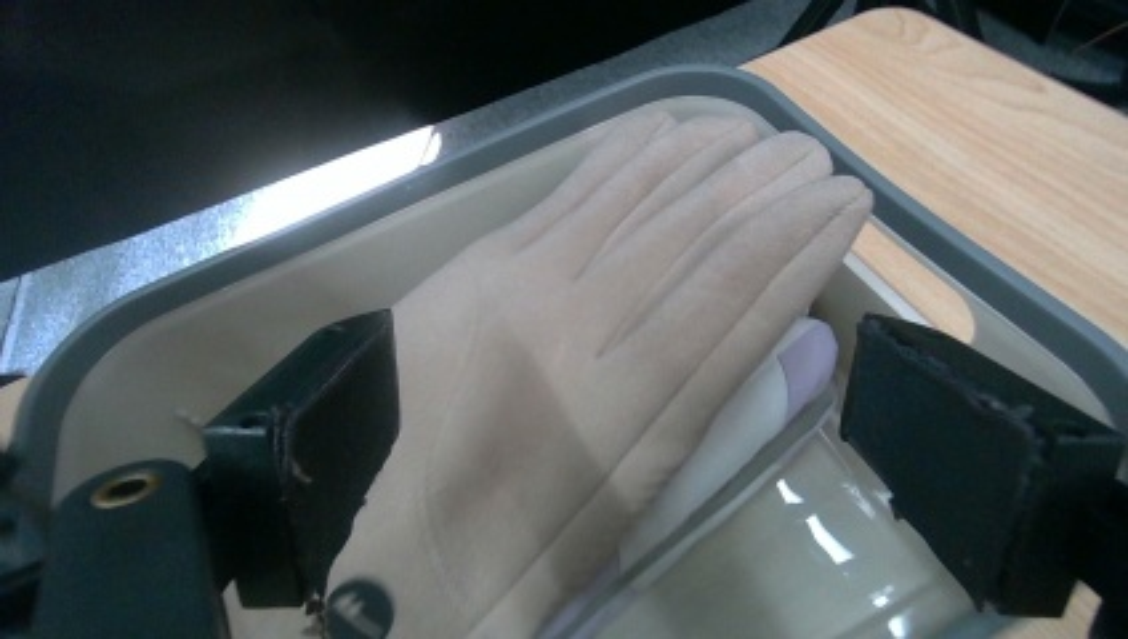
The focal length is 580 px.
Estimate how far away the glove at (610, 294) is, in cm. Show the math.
Real size ~ 17.4 cm
Endpoints: (383, 585), (745, 122)
Size in the image = sqrt((745 - 383)**2 + (585 - 122)**2) = 588 px
Distance from the camera = focal length * real size / size in the image = 580 * 17.4 / 588 = 17.2 cm
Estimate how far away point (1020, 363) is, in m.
0.149
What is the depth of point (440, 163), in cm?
21.1
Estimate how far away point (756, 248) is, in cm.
15.1
